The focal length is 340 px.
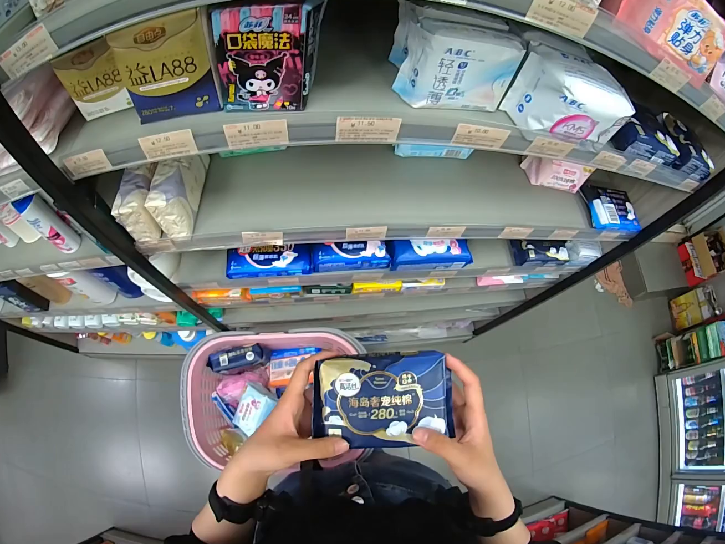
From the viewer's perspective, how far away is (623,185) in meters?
0.549

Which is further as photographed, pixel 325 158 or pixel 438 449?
pixel 325 158

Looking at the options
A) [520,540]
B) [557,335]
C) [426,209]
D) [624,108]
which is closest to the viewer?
[624,108]

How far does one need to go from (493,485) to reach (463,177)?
0.443 meters

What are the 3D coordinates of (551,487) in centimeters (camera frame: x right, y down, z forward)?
(94.6, 107.5, 126.1)

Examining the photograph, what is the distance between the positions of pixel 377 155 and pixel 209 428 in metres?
0.669

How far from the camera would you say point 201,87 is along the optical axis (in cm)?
24.1

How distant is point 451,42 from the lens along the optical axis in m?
0.222

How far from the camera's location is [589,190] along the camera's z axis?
0.527 m

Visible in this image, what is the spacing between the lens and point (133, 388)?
3.981 feet

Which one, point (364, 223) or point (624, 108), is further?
point (364, 223)

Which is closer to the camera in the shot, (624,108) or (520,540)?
(624,108)

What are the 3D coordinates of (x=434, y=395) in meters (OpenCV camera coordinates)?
(0.070, 0.120, 0.313)

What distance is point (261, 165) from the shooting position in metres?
0.491

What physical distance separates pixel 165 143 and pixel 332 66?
185mm

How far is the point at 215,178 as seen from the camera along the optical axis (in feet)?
1.553

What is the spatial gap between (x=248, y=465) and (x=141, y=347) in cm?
119.6

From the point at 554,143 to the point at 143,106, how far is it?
0.408 meters

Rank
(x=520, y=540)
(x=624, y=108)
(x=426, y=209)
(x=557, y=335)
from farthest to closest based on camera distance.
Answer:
(x=557, y=335) → (x=426, y=209) → (x=520, y=540) → (x=624, y=108)

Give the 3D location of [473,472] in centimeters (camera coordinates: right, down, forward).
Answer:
(10.9, 19.7, 28.2)

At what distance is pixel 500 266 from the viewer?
0.662 m

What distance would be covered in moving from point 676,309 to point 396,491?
248.9 cm

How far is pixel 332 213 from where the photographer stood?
1.521 feet
